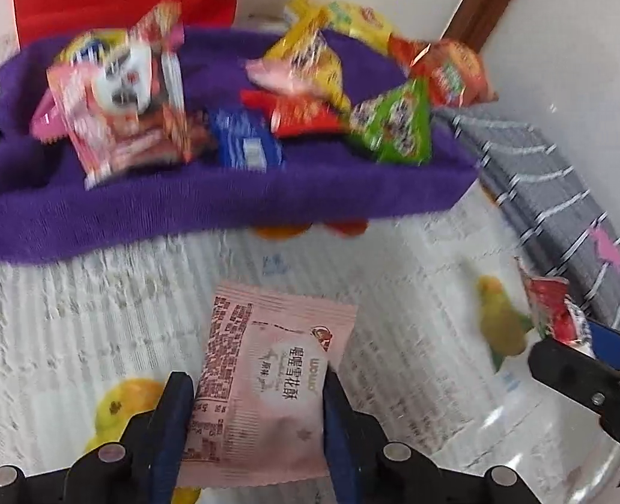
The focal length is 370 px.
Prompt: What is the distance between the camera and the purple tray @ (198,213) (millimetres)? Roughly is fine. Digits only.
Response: 181

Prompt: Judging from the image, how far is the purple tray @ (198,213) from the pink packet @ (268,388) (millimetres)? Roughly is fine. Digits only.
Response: 107

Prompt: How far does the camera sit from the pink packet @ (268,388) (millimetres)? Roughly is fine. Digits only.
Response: 104

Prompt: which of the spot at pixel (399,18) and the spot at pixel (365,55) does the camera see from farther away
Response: spot at pixel (399,18)

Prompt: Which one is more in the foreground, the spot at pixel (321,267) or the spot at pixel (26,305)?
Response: spot at pixel (26,305)

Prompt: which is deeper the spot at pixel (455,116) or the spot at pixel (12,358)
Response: spot at pixel (455,116)

